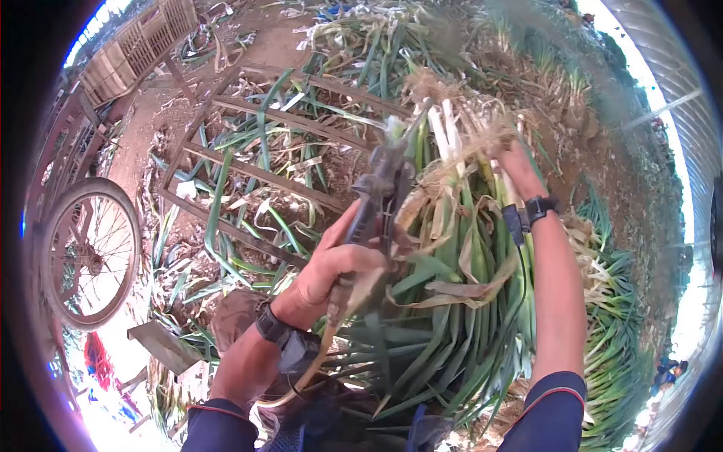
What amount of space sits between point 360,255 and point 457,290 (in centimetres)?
27.1

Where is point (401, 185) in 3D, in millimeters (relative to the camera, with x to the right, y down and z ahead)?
(26, -48, 248)

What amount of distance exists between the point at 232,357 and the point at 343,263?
215 millimetres

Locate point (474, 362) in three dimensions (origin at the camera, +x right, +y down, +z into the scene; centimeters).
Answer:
(20.9, 28.5, 40.9)

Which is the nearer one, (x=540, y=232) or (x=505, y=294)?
(x=540, y=232)

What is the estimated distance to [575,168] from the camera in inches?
48.47

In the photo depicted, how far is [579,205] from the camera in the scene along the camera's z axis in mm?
1222

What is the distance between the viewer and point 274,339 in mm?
244

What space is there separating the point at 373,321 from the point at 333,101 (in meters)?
0.90

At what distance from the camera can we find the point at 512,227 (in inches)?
13.43

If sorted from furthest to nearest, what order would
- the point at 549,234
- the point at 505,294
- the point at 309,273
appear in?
the point at 505,294
the point at 549,234
the point at 309,273

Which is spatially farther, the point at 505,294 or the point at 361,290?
the point at 505,294

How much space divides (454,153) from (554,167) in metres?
1.20

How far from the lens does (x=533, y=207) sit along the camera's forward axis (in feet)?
0.98

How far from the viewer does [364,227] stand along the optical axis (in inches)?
8.96

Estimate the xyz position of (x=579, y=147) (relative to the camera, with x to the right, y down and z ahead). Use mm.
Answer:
(1637, -672, 1243)

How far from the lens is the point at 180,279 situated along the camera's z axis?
0.73 meters

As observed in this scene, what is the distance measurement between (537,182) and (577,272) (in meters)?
0.16

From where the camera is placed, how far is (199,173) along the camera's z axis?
0.81 meters

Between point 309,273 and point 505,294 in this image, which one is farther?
point 505,294

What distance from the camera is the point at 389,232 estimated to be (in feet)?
0.87

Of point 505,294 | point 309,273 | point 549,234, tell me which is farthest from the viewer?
point 505,294

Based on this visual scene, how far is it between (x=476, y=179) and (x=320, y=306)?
512 mm
